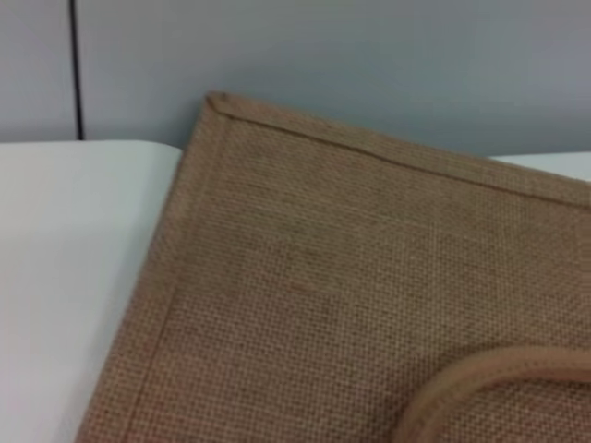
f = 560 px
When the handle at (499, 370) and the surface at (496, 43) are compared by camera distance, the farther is the surface at (496, 43).
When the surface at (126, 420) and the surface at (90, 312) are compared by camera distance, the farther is the surface at (90, 312).
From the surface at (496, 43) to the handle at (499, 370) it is 15 centimeters.
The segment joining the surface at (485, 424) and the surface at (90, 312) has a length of 16 centimeters.
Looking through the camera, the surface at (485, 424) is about 21 centimeters away.
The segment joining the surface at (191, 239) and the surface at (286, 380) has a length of 7 centimeters.
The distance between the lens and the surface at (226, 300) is 22 centimeters.
